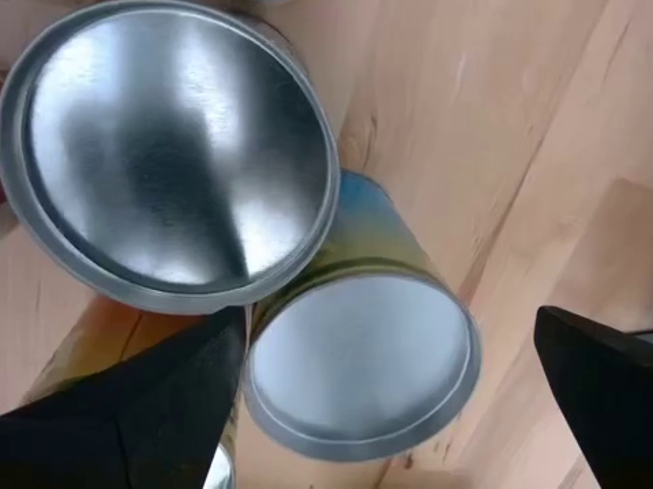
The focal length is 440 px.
Prompt: With the yellow-and-blue can at 359,360 as zero, what's the depth of the point at 345,160 (centimeters)? Round it.
Response: 8 cm

Prompt: Which is nearer to us in this shot, the point at 441,192 or the point at 128,224?
Response: The point at 128,224

Prompt: how far away is the point at 124,172 from the camera in this shot
Use centimeters. Round it.
Response: 10 cm

Prompt: Estimate depth: the point at 595,422. Use centimeters. Round it.
Response: 8 cm

